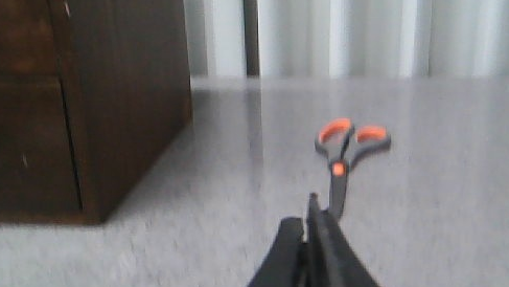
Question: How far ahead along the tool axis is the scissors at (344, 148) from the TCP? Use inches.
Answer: 15.0 inches

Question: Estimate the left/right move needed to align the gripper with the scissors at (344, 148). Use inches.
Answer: right by 1.5 inches

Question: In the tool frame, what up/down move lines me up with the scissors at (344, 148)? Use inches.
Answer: down by 5.8 inches

